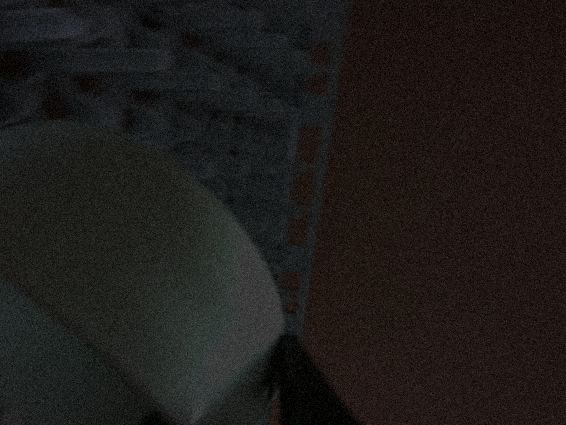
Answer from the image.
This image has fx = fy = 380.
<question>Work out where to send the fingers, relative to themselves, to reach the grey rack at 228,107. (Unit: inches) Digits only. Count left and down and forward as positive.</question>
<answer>0.9, -0.3, 12.3</answer>
